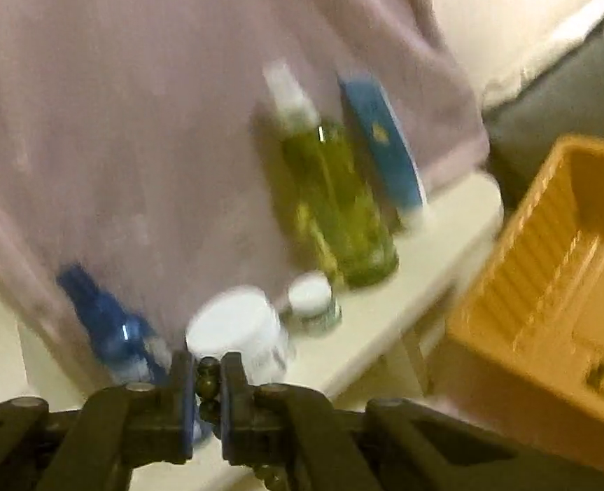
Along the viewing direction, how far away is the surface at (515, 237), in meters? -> approx. 0.391 m
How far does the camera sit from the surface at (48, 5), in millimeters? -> approx. 258 mm
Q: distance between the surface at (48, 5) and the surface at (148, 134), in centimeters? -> approx. 10.2 cm
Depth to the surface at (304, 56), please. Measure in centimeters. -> approx. 36.3 cm
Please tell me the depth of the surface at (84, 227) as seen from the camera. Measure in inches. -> approx. 11.8 in
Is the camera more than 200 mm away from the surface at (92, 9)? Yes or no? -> yes
